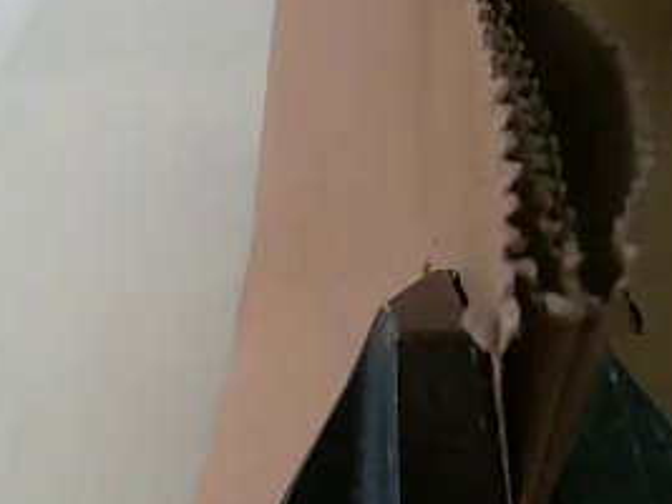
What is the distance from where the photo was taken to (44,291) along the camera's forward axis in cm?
27.2

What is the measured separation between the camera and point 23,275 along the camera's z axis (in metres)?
0.277

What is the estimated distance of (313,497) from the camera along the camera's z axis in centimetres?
6.7

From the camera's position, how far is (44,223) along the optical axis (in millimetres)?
294

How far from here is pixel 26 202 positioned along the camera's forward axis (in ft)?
0.995

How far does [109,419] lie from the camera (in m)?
0.235

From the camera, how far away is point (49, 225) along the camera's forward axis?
29.3 cm

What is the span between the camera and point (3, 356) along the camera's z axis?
0.254 m

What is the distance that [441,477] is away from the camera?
65 millimetres
